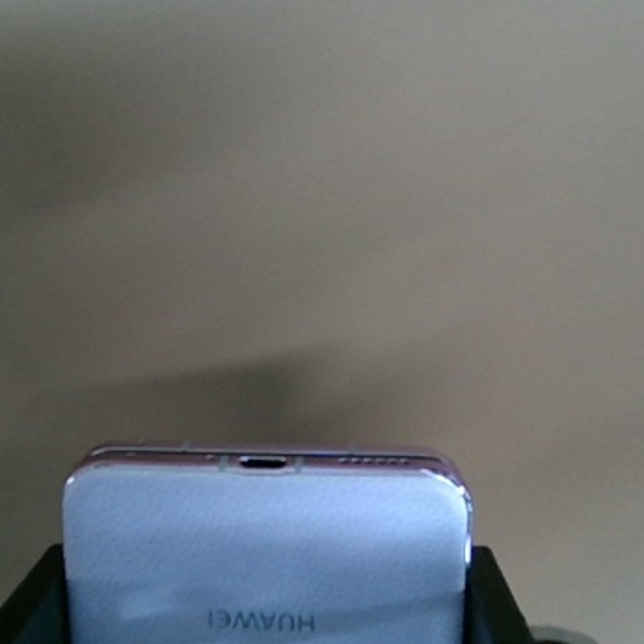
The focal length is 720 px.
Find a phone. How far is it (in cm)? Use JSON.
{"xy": [265, 592], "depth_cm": 13.5}
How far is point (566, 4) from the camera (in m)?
0.19
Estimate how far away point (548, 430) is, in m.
0.26
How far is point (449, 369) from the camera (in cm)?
22.8
